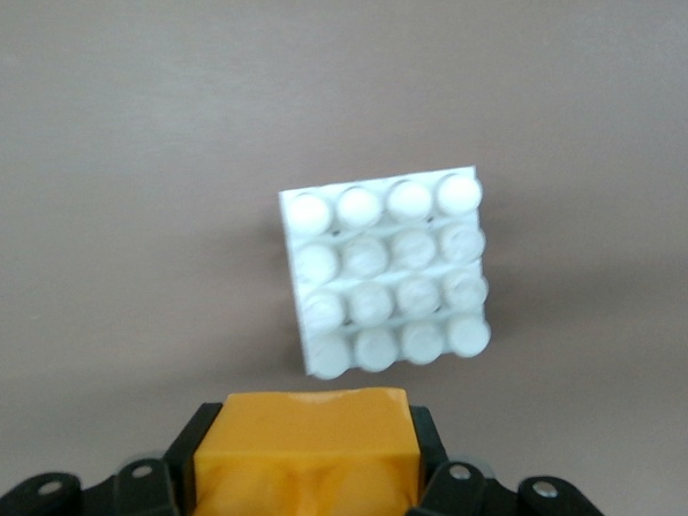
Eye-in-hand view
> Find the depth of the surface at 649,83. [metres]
0.301 metres.
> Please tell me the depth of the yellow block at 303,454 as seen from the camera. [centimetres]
11.3 centimetres.
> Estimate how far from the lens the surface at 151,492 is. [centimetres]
10.2 centimetres.
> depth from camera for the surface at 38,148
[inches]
10.7 inches.
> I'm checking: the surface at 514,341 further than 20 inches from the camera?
No.
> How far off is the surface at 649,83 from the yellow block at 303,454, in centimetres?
33.4 centimetres.
